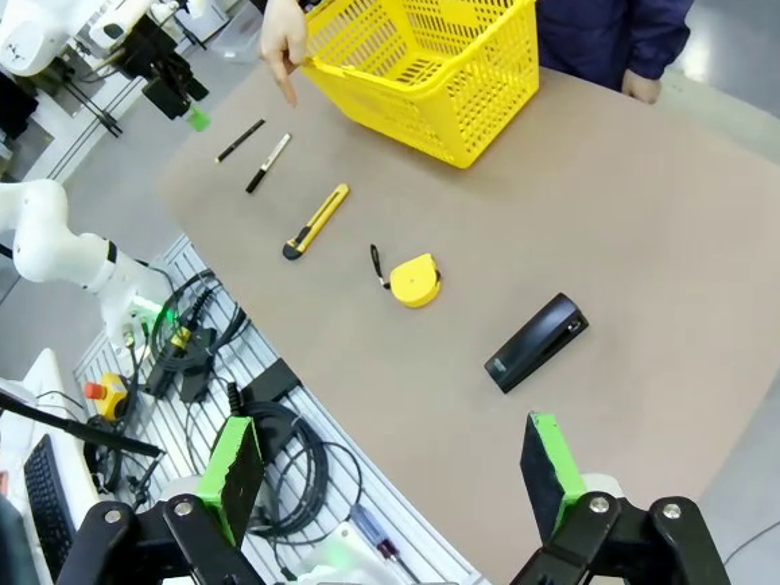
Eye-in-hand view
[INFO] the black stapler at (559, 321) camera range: 46.4 centimeters.
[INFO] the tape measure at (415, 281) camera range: 59.1 centimeters.
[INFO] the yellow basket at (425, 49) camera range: 82.4 centimeters.
